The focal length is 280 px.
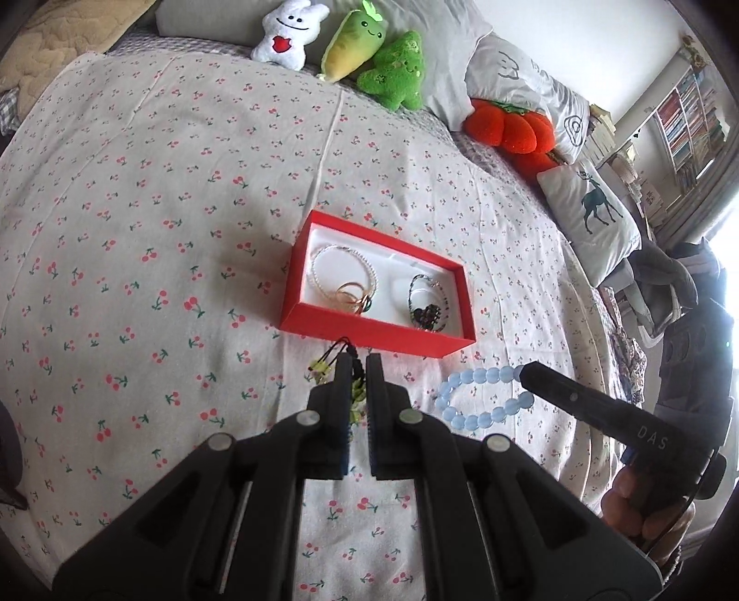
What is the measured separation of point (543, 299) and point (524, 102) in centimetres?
70.2

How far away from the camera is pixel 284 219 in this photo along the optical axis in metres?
0.28

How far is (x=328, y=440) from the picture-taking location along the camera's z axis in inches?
2.85

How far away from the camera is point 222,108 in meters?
0.30

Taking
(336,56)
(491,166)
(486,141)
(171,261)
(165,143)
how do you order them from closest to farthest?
(171,261) → (165,143) → (336,56) → (491,166) → (486,141)

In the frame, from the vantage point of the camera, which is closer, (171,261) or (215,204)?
(171,261)

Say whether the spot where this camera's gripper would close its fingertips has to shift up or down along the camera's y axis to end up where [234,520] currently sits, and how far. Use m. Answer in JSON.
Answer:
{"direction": "down", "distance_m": 0.023}

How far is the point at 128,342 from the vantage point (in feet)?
0.52

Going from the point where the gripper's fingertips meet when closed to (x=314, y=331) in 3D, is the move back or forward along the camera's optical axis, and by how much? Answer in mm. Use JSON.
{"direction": "forward", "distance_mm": 102}

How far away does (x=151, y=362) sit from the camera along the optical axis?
164 mm

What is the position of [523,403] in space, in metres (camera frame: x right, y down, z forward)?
(0.106, 0.072, 0.150)

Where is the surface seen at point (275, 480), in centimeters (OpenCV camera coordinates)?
(-1.9, 4.5, 5.4)

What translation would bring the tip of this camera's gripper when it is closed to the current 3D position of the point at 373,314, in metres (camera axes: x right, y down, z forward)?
(0.014, -0.015, 0.115)

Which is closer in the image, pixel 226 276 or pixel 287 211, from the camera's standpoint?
pixel 226 276

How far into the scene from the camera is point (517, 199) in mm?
550

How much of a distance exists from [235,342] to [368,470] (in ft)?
0.50

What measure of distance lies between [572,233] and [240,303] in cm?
89.6

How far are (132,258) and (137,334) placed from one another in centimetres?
6.9

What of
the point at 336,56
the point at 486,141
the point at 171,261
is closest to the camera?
the point at 171,261

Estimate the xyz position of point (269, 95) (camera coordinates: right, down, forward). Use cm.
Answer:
(-12.9, -28.4, 32.8)

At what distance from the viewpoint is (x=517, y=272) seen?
0.47m

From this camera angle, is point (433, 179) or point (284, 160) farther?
point (433, 179)

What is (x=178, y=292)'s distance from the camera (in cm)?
19.5

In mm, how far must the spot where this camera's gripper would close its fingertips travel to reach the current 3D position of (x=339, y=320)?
85

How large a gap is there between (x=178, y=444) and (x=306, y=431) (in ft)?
0.50

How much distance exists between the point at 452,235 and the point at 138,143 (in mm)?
462

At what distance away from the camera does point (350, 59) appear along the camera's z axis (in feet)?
1.45
